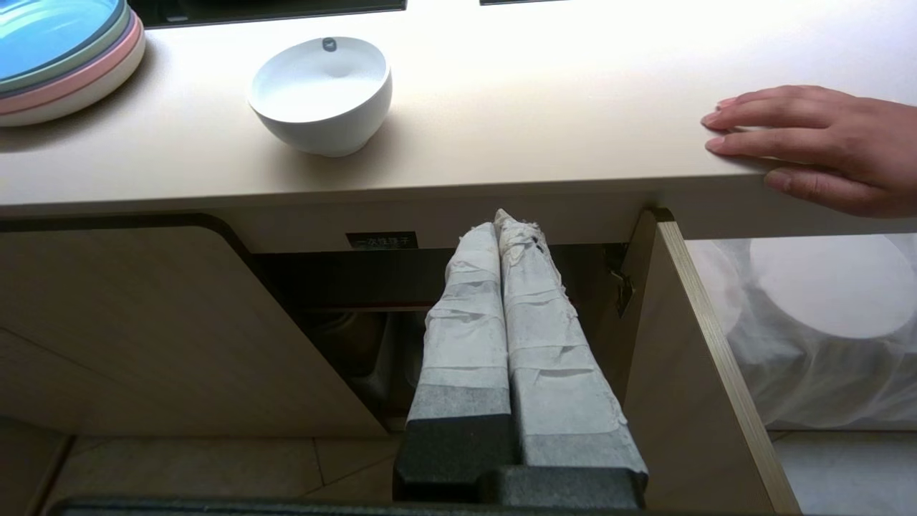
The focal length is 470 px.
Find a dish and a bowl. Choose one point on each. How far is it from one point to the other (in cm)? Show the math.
Dish: at (30, 99), depth ≈ 41.6 cm
Bowl: at (319, 92), depth ≈ 41.2 cm
Gap in the image plane ≈ 26.4 cm
Depth gap = 41.6 - 41.2 = 0.4 cm
Straight-line distance = √(gap in the image plane² + depth gap²) = √(26.4² + 0.4²) = 26.4 cm
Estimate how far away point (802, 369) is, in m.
0.715
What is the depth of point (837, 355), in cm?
70.1
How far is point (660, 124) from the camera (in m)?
0.391
